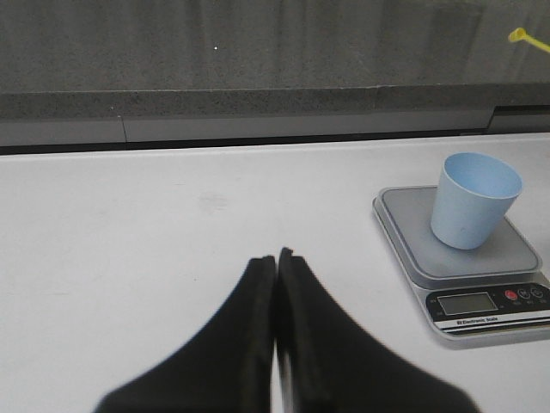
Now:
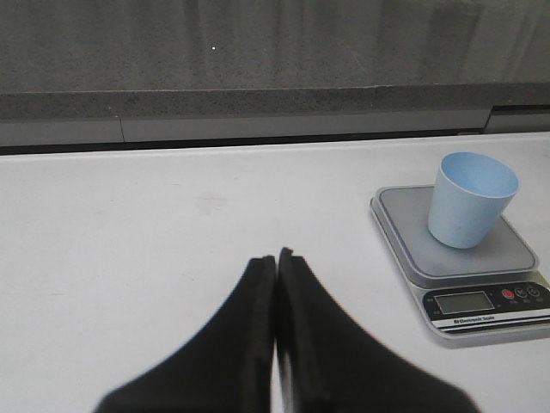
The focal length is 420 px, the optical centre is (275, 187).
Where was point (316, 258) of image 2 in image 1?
[317, 258]
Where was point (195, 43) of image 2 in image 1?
[197, 43]
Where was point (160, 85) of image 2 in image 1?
[162, 85]
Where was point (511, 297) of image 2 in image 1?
[514, 298]
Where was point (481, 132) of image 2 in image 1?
[484, 132]
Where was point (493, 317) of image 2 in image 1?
[496, 318]
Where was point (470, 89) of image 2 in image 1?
[473, 90]
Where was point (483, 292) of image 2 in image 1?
[486, 293]
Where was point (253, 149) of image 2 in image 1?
[256, 149]
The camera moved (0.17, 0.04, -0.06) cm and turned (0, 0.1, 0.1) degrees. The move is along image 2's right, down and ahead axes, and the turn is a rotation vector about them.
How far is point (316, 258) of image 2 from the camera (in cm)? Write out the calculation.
Same point in image 1: (317, 258)
Lens distortion: small
Corrected for the turn = (317, 258) rotated by (0, -0.1, -0.1) degrees = (316, 258)
Disparity in x = 316 - 316 = 0 px, too small to triangulate
Depth ≈ 48.0 cm
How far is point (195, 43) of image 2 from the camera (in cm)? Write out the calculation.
Same point in image 1: (197, 43)
Lens distortion: small
Corrected for the turn = (197, 43) rotated by (0, -0.1, -0.1) degrees = (196, 43)
Disparity in x = 196 - 195 = 1 px, too small to triangulate
Depth ≈ 71.9 cm
